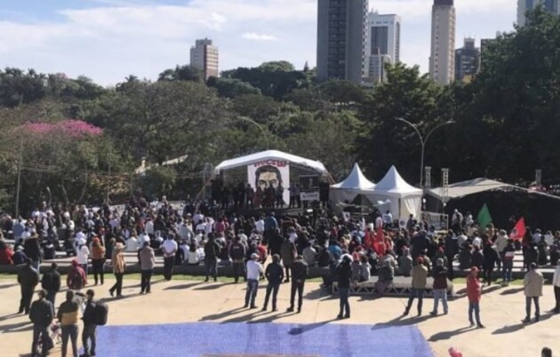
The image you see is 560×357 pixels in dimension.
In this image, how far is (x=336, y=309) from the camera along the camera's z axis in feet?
52.7

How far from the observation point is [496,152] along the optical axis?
3900 centimetres

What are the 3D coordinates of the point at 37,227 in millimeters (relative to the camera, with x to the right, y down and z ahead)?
(-7649, 1558, 22875)

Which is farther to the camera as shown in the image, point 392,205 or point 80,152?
point 80,152

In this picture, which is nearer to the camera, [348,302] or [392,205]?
[348,302]

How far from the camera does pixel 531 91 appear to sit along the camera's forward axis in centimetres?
3712

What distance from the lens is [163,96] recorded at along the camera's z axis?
50.6 meters

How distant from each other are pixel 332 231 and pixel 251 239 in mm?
2455

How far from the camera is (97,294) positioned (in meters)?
17.4

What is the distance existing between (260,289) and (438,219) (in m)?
13.2

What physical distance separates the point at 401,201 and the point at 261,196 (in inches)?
266

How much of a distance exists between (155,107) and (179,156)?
4.03m

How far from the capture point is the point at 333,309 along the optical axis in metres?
16.1

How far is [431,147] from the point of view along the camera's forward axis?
43531 mm

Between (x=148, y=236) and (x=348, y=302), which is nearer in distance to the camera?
(x=348, y=302)

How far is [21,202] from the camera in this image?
3828cm

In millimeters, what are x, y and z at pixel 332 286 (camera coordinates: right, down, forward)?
(1290, 2635, 17672)

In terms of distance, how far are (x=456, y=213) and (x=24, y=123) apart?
2725 cm

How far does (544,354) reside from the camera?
8.75m

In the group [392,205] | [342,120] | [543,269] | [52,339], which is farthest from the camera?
[342,120]

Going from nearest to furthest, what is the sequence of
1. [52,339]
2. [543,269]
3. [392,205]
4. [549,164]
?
[52,339]
[543,269]
[392,205]
[549,164]

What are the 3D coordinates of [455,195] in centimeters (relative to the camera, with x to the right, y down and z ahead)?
(718, 71, 2961)

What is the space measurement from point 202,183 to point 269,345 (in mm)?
33387
